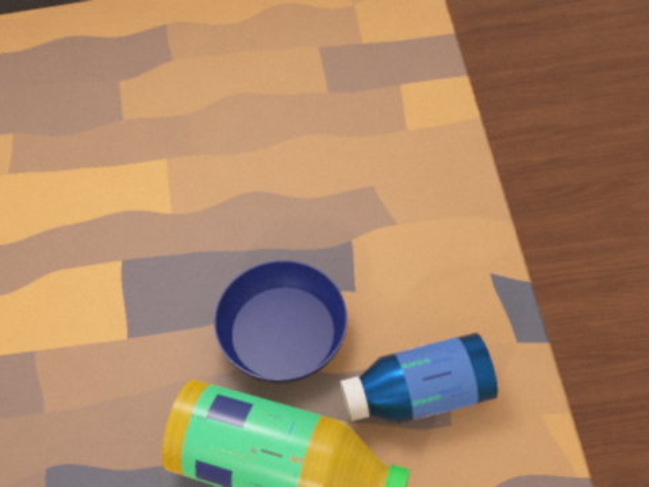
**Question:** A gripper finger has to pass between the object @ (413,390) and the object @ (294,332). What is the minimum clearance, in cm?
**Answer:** 1.9 centimetres.

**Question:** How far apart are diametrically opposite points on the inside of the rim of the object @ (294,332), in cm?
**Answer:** 10.2 centimetres.

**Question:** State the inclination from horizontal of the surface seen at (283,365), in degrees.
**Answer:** 0°.

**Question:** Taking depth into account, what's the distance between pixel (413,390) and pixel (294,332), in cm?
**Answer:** 12.1 centimetres.

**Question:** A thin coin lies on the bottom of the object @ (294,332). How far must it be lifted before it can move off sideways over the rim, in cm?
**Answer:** 2.5 centimetres.

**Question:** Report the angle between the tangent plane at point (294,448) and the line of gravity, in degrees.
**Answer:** 84°.

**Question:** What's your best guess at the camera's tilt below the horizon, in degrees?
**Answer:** 58°.

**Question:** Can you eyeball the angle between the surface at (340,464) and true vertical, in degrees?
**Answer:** 57°.

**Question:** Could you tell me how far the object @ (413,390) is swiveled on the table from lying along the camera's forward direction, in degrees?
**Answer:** 79°.

